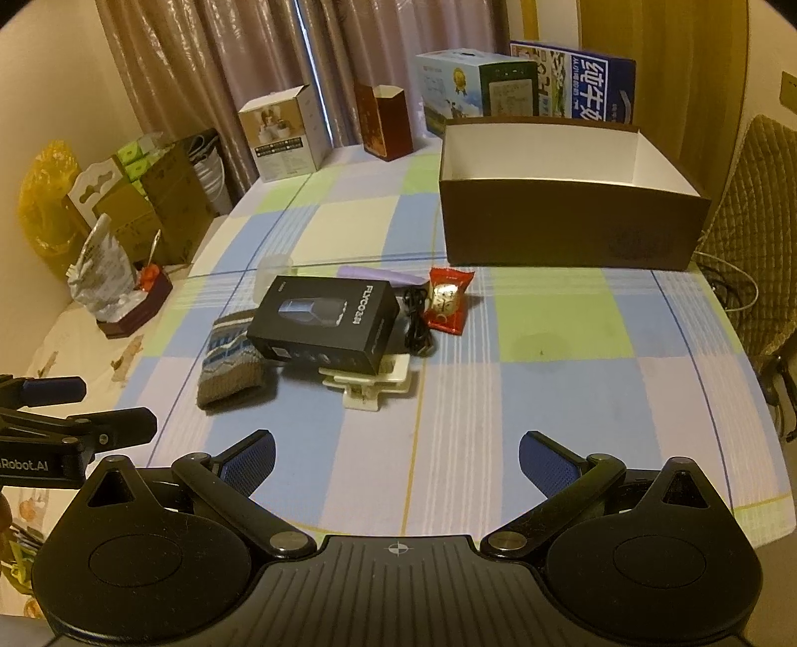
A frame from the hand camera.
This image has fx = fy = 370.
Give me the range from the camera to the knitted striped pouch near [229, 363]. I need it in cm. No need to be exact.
Depth: 37 centimetres.
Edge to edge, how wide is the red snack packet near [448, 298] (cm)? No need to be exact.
4 centimetres wide.
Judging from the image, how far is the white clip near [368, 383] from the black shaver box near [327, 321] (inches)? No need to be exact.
I get 3 inches.
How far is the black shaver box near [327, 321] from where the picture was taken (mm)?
328 millimetres or so.
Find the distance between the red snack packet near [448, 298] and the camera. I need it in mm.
That's 389 millimetres.
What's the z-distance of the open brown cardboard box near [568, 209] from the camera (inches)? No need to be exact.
It's 15 inches away.
